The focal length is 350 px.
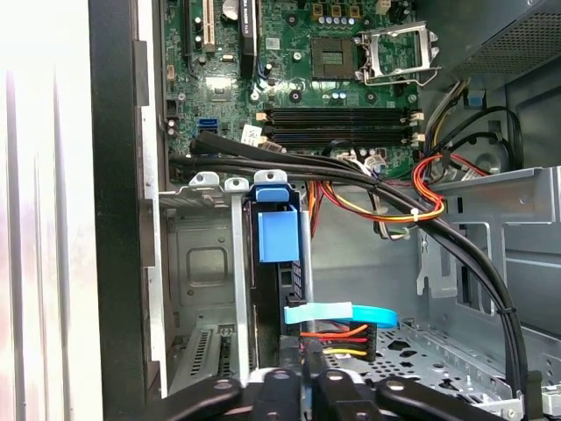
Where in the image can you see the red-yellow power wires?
(337, 342)

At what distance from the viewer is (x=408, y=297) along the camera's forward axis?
0.356 meters

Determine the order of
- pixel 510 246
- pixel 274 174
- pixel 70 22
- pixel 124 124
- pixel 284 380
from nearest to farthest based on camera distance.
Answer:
pixel 284 380
pixel 124 124
pixel 274 174
pixel 510 246
pixel 70 22

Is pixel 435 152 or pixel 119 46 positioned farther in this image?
pixel 435 152

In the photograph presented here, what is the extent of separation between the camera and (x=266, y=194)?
0.177m

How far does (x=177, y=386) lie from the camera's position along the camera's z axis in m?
0.201

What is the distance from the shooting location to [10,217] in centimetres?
30.7

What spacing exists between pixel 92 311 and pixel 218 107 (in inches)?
8.64

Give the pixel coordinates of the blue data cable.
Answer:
(345, 313)

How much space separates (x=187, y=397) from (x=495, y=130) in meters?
0.393

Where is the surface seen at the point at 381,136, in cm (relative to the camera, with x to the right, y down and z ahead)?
(9.8, -7.5, 33.5)

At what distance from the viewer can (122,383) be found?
0.503 ft

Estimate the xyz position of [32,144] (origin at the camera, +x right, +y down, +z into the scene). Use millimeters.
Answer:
(-226, -64, 312)

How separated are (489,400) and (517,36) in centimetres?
25.6

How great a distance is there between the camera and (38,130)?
31.3 cm

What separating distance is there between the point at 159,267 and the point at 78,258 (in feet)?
0.642

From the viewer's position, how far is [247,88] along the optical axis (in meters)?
0.322

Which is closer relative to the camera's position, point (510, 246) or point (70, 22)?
point (510, 246)

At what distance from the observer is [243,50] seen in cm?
25.8
